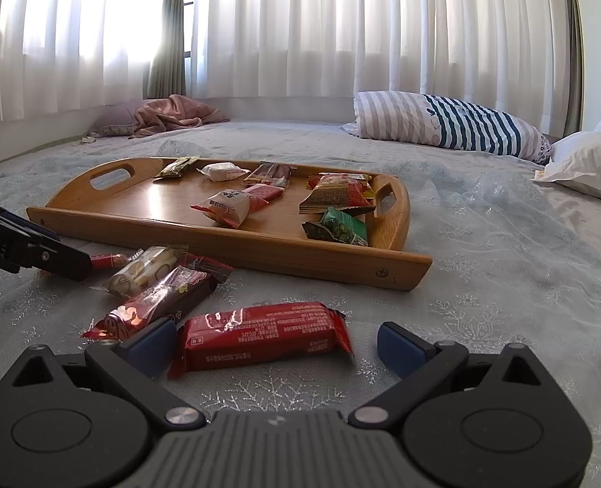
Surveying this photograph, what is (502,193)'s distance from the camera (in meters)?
0.35

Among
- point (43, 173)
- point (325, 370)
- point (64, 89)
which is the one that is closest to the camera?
point (325, 370)

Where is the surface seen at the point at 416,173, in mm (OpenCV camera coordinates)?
(168, -102, 439)

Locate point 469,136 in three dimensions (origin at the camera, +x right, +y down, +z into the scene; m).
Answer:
(0.651, -0.407, 1.070)

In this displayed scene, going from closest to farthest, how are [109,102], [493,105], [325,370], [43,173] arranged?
[325,370] → [43,173] → [109,102] → [493,105]

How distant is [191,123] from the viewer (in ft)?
4.09

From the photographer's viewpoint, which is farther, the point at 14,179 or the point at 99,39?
the point at 99,39

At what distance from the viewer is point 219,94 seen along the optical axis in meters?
1.65

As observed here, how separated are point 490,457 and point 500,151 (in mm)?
1331

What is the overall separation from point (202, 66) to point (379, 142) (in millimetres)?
1189

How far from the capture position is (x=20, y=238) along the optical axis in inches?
4.18

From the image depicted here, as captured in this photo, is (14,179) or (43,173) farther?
(43,173)

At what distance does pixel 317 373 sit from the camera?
5.16 inches

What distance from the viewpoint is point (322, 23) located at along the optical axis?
1392mm

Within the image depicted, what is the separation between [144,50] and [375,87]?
3.998 ft

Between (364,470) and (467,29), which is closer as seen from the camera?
(364,470)

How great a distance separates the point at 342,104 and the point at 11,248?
1654 mm

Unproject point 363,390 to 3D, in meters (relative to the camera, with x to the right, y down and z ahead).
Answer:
(0.027, 0.061, 0.125)

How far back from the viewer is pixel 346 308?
181mm

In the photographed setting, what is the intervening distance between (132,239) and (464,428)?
0.797 feet

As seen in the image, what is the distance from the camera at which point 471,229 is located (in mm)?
291

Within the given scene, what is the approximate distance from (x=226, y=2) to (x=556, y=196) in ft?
5.85

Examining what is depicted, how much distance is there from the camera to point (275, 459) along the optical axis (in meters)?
0.04
